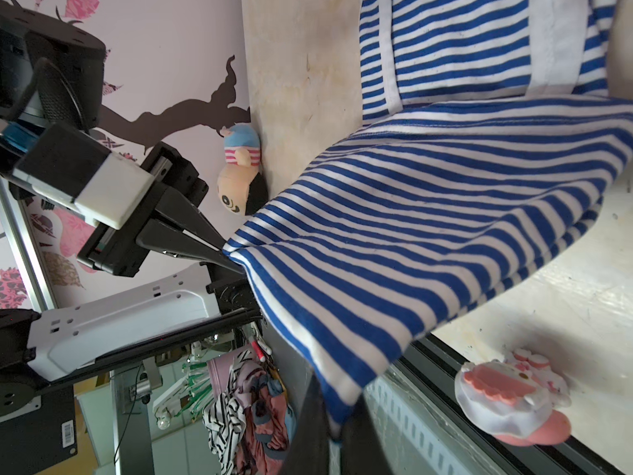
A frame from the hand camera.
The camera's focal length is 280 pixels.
The small white barcode sticker @ [69, 430] has a depth from the camera of 29.1 inches.
The distance from the camera to the spot at [555, 15] is 5.2 inches.
From the spot at [554, 157] to the small white barcode sticker @ [69, 430] it is 41.3 inches.
The range from the camera to the spot at [91, 168] is 5.9 inches.
Between the spot at [451, 211] and the spot at [132, 352], the one more in the foreground is the spot at [451, 211].
